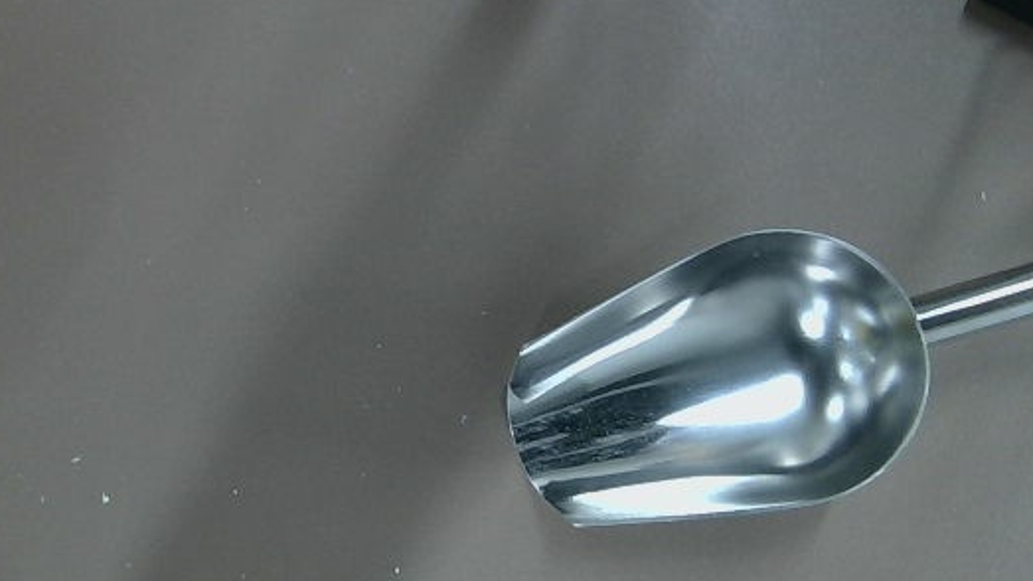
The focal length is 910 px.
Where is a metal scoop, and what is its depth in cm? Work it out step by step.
Position in the image: (755, 378)
Opposite edges: (801, 232), (826, 498)
Size in pixels = sqrt((826 - 801)**2 + (498 - 232)**2) = 267 px
Physical size ~ 9.3 cm
Depth = focal length * physical size / size in pixels = 910 * 9.3 / 267 = 31.7 cm
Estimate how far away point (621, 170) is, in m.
0.366
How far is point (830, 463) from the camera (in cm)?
32.2
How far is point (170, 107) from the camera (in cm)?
37.1
